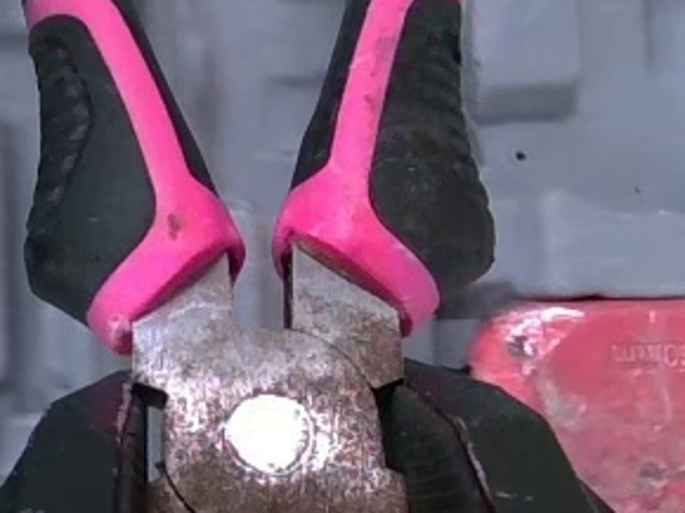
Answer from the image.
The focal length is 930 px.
Taking depth into account, the point at column 683, row 476 and the point at column 171, row 473 are 10.7 centimeters apart.
The camera's distance to the point at column 584, row 268 comes out to 17.4 centimeters.
The picture puts the point at column 369, row 206 at a depth of 9.5 centimeters.
The point at column 627, row 166 lies at roughly 17.9 centimeters from the camera.
The distance from the point at column 449, row 490 to the point at column 369, row 206 is 3.1 centimeters.
Measured from the camera, the point at column 449, row 490 is 7.6 centimeters away.
Along the camera's viewing axis, the point at column 497, row 447 is 7.7 centimeters out.
